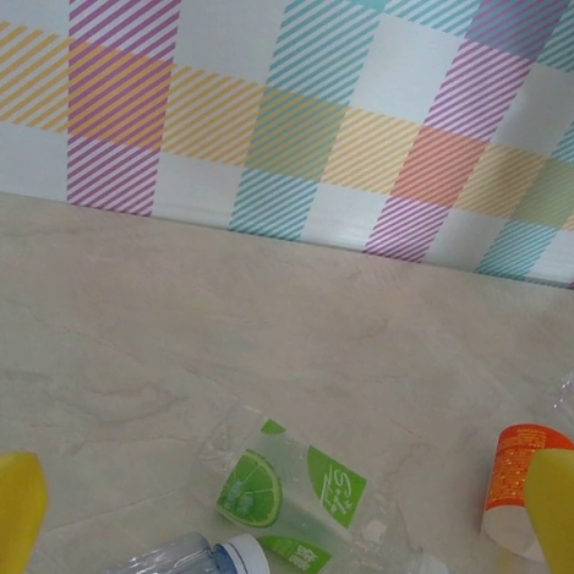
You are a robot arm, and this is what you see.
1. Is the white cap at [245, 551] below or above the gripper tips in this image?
below
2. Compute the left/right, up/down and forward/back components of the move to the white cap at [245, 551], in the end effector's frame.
1.9 centimeters left / 16.1 centimeters down / 10.1 centimeters forward
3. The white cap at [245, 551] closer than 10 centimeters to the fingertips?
nope
